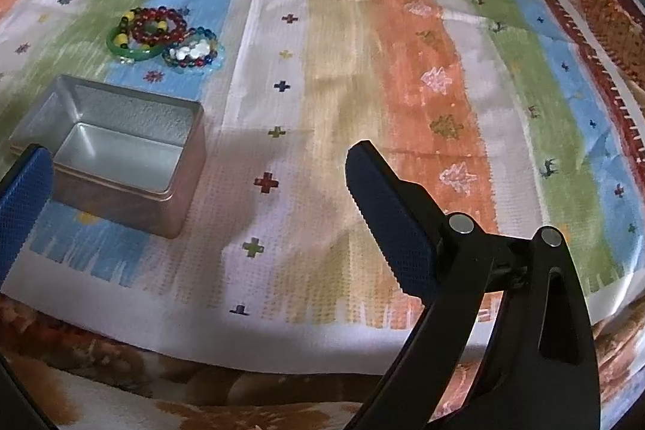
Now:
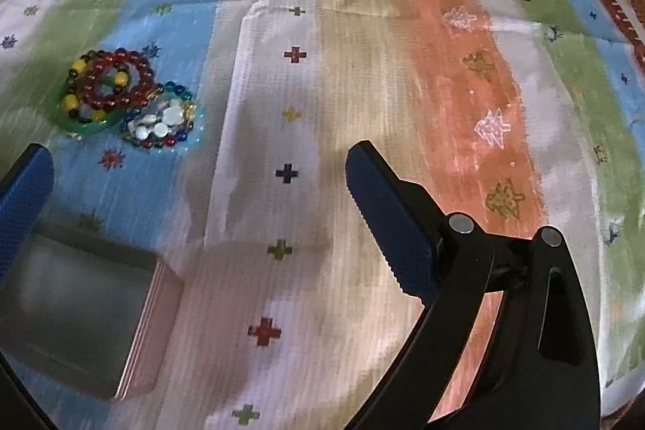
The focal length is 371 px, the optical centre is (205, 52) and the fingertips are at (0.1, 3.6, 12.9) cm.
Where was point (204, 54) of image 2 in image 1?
[225, 14]
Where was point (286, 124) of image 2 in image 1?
[282, 59]
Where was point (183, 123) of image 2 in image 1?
[209, 53]
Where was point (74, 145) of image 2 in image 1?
[124, 67]
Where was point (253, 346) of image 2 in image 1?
[258, 194]
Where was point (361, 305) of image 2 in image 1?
[335, 174]
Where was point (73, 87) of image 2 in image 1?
[125, 29]
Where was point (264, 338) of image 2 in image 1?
[266, 187]
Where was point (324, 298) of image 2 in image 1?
[309, 165]
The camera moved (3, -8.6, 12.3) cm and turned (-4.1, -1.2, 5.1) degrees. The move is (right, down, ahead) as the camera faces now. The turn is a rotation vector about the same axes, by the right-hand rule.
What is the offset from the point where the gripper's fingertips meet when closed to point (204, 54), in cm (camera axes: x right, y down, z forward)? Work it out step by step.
Match in image 1: (225, 14)
Lens distortion: small
Corrected for the turn = (225, 14) rotated by (4.1, 1.2, -5.1) degrees = (228, -15)
Disparity in y = -15 - 54 = -69 px
Pixels from centre = -15 - 52 = -67 px
Depth = (focal length * move down - pixels from centre * move ahead) / disparity = (371 * (-8.6) - (-67) * 12.3) / (-69) = (-3190.6 - (-824.1)) / (-69) = -2366.5 / (-69) = 34.3 cm
Right of the camera = (x - centre x) * depth / focal length = (204 - 205) * 34.3 / 371 = -0.1 cm
Down from the camera = (y - centre y) * depth / focal length = (54 - 52) * 34.3 / 371 = 0.2 cm
From the fingertips = (right, down, depth) - fingertips = (-0.1, 0.2, 34.3) - (0.1, 3.6, 12.9) = (-0.2, -3.4, 21.4) cm
Between the fingers? no
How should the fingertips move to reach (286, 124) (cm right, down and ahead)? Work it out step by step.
Match in image 1: (282, 59)
Lens distortion: small
Corrected for the turn = (282, 59) rotated by (4.1, 1.2, -5.1) degrees = (289, 25)
Disparity in y = 25 - 124 = -99 px
Pixels from centre = 25 - 52 = -27 px
Depth = (focal length * move down - pixels from centre * move ahead) / disparity = (371 * (-8.6) - (-27) * 12.3) / (-99) = (-3190.6 - (-332.1)) / (-99) = -2858.5 / (-99) = 28.9 cm
Right of the camera ~ 6.5 cm
Down from the camera ~ 5.8 cm
From the fingertips = (right, down, depth) - fingertips = (6.5, 5.8, 28.9) - (0.1, 3.6, 12.9) = (6.4, 2.2, 16.0) cm
Between the fingers? no
